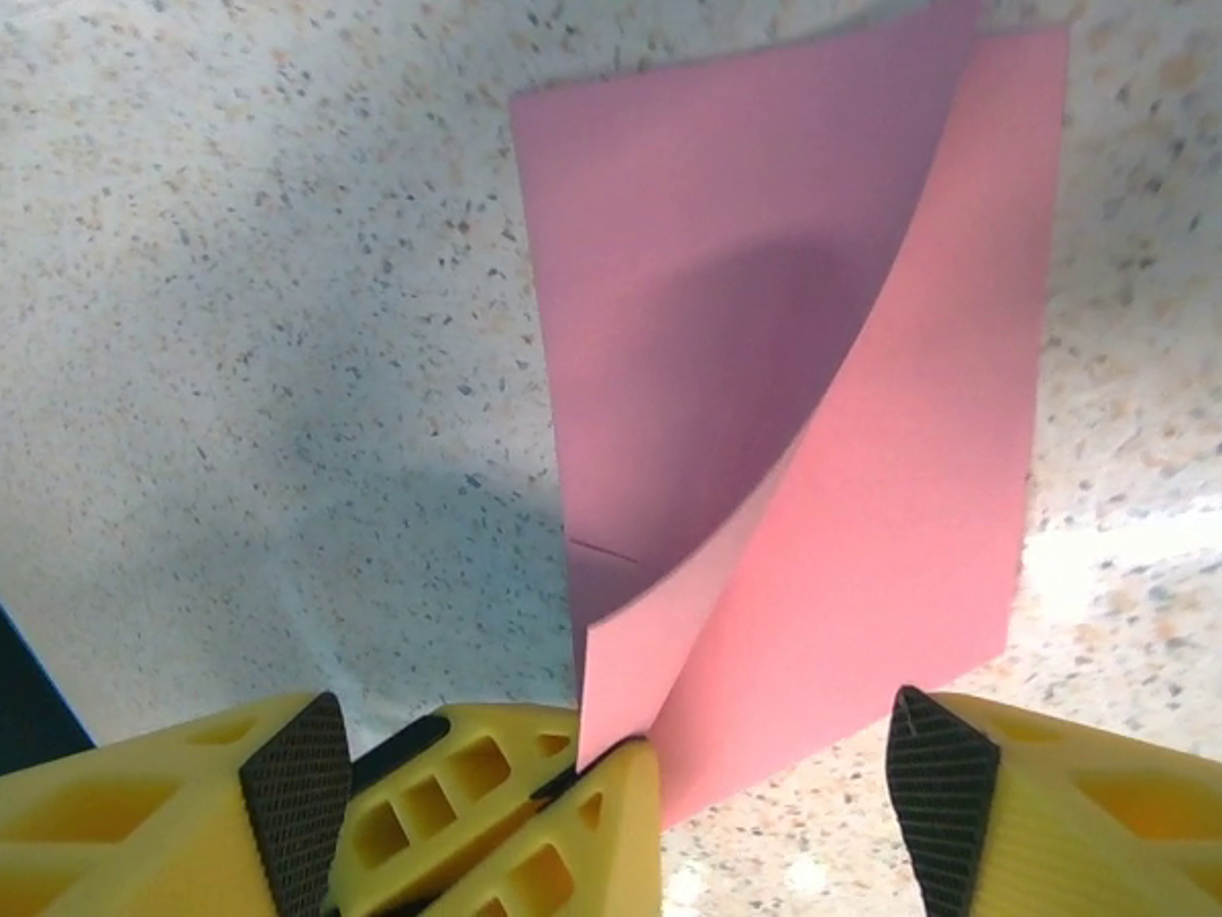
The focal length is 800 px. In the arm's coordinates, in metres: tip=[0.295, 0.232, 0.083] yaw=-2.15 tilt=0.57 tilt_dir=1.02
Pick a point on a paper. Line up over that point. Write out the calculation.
Paper: pixel (789, 243)
Where the gripper would land: (831, 469)
Gap right in the image ≈ -0.013 m
Gap up in the image ≈ 0.039 m
Image right, in the arm's axes = (cos(yaw), sin(yaw)) = (cos(-2.15), sin(-2.15)) = (-0.547, -0.837)
Image up, in the arm's axes = (-sin(yaw), cos(yaw)) = (0.837, -0.547)
Move = gap right * image right + gap up * image up = -0.013 * (-0.547, -0.837) + 0.039 * (0.837, -0.547) = (0.040, -0.010) m
New position = tip + move = (0.295, 0.232) + (0.040, -0.010) = (0.335, 0.222) m
Length of the move = sqrt(0.040^2 + (-0.010)^2) = 0.041 m
Already lined up (within 0.02 m)? 0.041 >= 0.02, so no
